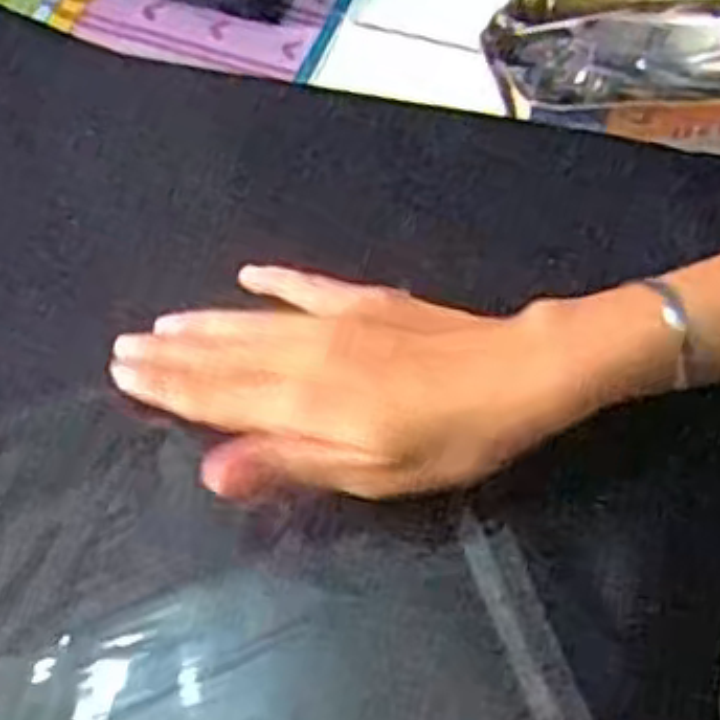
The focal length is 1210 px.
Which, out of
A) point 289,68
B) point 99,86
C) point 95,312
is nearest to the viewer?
point 95,312

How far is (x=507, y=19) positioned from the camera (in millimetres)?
781

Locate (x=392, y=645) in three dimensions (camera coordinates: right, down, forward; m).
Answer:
(0.012, 0.101, 0.434)

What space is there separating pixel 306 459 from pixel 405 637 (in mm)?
72

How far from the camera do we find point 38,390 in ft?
1.643

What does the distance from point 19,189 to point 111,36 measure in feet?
1.281

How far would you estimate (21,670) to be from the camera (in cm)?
43.5

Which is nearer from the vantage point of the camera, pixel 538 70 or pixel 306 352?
pixel 306 352

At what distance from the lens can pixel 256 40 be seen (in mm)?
887

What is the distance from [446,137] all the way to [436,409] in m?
0.170

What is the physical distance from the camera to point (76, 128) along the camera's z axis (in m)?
0.569

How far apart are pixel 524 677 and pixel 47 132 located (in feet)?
1.076

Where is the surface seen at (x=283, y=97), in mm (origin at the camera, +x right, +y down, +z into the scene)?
(-36, -123, 565)

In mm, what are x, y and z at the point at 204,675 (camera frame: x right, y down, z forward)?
(-53, 108, 431)

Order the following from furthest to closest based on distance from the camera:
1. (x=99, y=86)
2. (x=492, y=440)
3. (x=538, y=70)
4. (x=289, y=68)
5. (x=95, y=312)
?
(x=289, y=68) → (x=538, y=70) → (x=99, y=86) → (x=95, y=312) → (x=492, y=440)

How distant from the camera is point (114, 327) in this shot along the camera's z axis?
0.512 meters

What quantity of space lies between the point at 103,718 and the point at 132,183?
0.238 metres

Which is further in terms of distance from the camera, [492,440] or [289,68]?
[289,68]

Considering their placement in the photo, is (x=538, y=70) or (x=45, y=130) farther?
(x=538, y=70)

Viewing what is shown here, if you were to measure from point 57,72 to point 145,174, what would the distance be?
84 mm

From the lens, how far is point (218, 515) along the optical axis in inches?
18.02

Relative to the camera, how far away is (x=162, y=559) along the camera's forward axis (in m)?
0.450

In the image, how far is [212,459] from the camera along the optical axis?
0.437 meters
